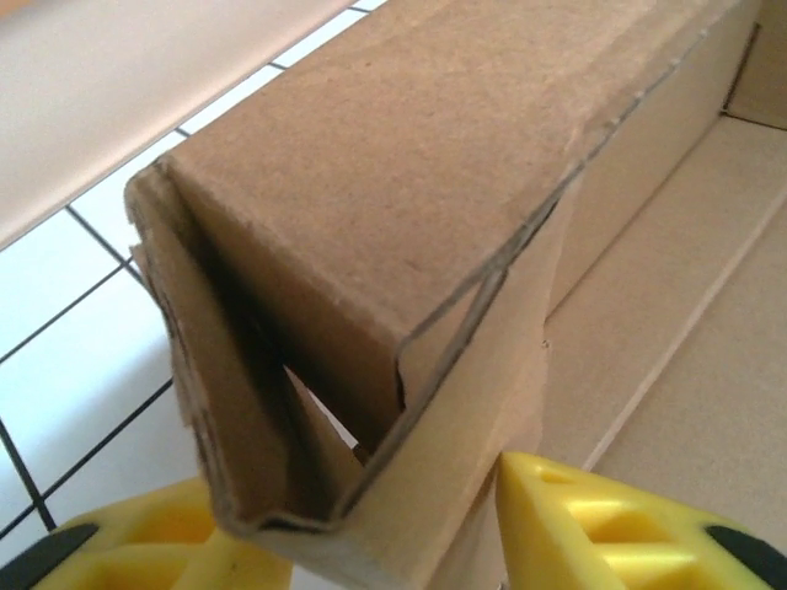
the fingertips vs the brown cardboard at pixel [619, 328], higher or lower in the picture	Lower.
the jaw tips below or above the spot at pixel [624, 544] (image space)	Above.
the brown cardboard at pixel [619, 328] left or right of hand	Right.
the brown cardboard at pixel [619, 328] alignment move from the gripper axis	9.7 cm to the right, then 3.4 cm down.
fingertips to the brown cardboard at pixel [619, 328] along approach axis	11.5 cm.
